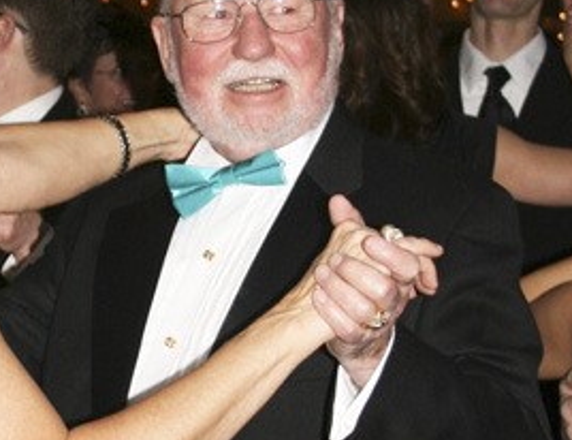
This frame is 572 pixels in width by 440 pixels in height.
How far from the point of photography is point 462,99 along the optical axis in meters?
4.64

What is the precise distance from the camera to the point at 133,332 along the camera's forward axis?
103 inches

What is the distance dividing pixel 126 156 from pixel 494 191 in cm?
62

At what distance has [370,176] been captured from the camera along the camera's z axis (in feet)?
8.57

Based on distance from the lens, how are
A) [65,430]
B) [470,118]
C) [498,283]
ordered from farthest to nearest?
[470,118] → [498,283] → [65,430]

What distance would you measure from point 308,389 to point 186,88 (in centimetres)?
60

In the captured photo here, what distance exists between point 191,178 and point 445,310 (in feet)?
1.51

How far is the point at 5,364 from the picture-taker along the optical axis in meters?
1.95

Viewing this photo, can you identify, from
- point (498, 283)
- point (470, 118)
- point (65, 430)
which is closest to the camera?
point (65, 430)

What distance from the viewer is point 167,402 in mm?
2012

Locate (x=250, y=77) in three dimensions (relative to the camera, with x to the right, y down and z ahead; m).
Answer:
(-0.05, -0.21, 2.71)

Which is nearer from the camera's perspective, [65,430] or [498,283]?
[65,430]

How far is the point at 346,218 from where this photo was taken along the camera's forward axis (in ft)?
7.03

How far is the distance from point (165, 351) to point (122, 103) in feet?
10.2

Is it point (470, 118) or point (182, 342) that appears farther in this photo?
point (470, 118)

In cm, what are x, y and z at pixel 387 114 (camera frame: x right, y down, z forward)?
(20, -21, 361)

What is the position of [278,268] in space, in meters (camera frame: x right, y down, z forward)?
(-0.01, 0.07, 2.50)

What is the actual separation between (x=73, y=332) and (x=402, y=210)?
0.53 metres

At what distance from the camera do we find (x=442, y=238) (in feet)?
8.12

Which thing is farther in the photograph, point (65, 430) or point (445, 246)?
point (445, 246)

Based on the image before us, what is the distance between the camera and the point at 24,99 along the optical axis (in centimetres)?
408

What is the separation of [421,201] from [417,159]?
11cm

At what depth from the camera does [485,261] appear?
246cm
